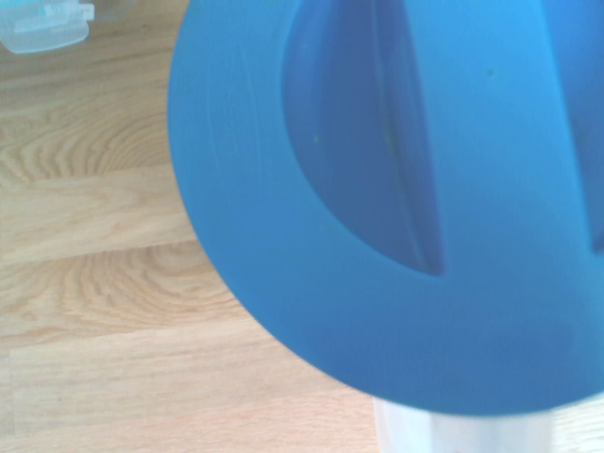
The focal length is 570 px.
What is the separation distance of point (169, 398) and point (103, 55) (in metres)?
0.220

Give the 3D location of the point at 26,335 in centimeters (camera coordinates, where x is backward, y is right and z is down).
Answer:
(-35.0, -16.8, 6.9)

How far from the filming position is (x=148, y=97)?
14.48 inches

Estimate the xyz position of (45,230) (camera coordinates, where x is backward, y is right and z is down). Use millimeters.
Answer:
(-358, -160, 6)

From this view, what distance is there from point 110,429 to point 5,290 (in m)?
0.107

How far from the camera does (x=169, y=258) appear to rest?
355 millimetres

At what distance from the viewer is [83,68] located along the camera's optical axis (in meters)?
0.371

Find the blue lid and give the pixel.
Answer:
(377, 189)

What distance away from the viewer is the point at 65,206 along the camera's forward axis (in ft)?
1.181

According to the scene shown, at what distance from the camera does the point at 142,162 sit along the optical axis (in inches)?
14.27

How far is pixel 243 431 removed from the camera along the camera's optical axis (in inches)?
13.38

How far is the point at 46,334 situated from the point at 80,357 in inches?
0.99

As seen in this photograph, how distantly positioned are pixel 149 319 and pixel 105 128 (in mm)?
124

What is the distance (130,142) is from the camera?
14.34 inches

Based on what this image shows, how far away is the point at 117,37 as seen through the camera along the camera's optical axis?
37.3cm
